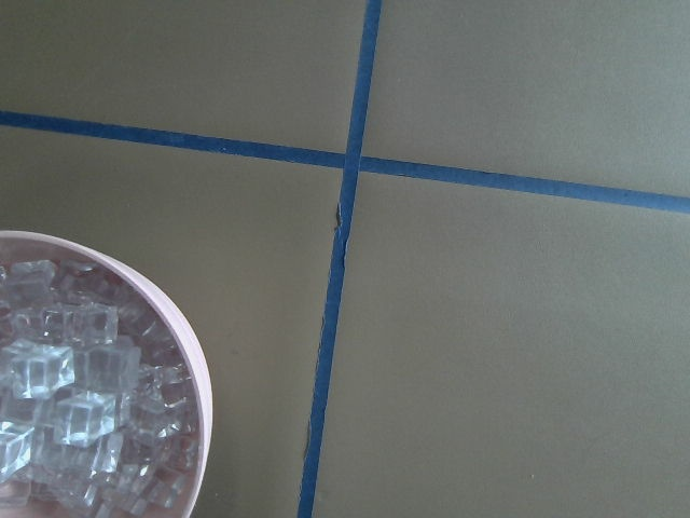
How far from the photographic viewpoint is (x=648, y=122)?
0.332m

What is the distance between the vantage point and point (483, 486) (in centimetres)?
34.4

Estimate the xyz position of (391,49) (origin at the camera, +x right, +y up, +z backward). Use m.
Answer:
(0.031, 0.140, -0.334)

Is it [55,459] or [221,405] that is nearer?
[55,459]

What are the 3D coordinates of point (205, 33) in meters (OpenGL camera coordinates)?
(-0.095, 0.151, -0.338)

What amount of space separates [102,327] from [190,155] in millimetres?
126

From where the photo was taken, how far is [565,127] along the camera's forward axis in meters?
0.333

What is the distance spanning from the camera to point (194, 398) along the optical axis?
0.934 ft

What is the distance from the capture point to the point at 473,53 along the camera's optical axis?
0.333 m

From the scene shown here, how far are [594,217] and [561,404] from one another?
129mm

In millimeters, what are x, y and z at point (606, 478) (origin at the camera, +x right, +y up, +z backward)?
(179, -152, -341)

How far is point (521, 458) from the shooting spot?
34.2 centimetres

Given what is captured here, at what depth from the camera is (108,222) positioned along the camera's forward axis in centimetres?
34.4

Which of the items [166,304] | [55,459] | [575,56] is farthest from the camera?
[575,56]

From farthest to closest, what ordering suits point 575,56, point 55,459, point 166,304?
1. point 575,56
2. point 55,459
3. point 166,304

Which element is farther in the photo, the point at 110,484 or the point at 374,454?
the point at 374,454

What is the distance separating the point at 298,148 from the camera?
0.338 metres

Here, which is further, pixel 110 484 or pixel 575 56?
pixel 575 56

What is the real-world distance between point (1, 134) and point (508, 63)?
0.350 m

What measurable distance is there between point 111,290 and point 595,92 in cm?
33.5

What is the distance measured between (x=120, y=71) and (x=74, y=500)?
0.278 m

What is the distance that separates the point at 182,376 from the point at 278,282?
0.089m

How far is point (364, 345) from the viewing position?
0.342m
